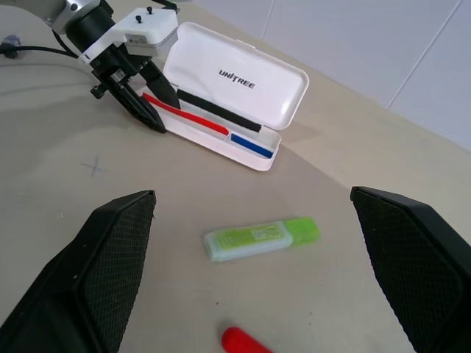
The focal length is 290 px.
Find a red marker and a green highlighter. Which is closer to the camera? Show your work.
Red marker: pixel (236, 341), depth ≈ 19.6 cm
Green highlighter: pixel (234, 243), depth ≈ 25.6 cm
Depths: 19.6 < 25.6
Answer: red marker
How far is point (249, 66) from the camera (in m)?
0.374
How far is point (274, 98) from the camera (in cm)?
37.7
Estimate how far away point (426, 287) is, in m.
0.064
